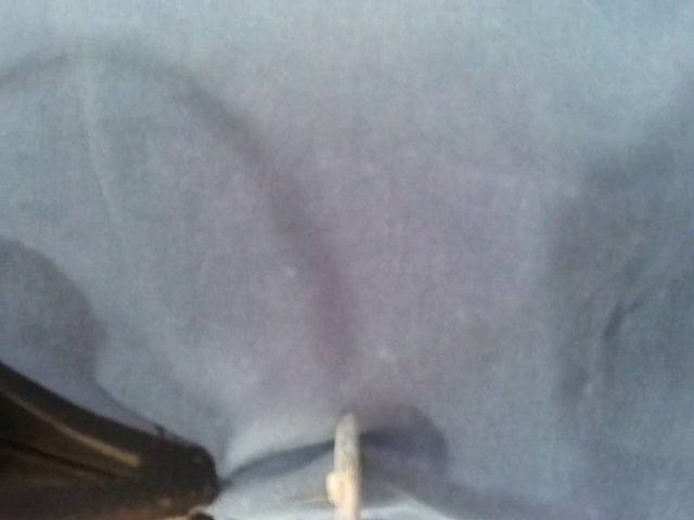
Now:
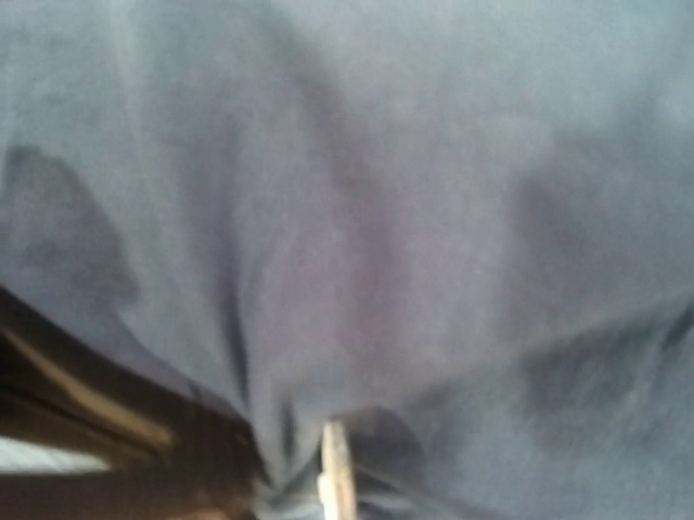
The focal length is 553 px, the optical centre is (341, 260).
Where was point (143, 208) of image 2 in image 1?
[116, 307]
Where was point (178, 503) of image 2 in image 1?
moved
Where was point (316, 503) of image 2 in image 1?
out of view
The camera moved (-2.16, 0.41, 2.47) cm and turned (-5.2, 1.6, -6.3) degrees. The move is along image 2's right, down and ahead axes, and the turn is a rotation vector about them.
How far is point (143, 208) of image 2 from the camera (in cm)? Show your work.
In image 1: (116, 307)
Lens distortion: too large to triangulate
Depth by eye ≈ 11.4 cm
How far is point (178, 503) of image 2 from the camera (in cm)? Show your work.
In image 1: it moved, so can't triangulate
Depth by eye ≈ 8.3 cm
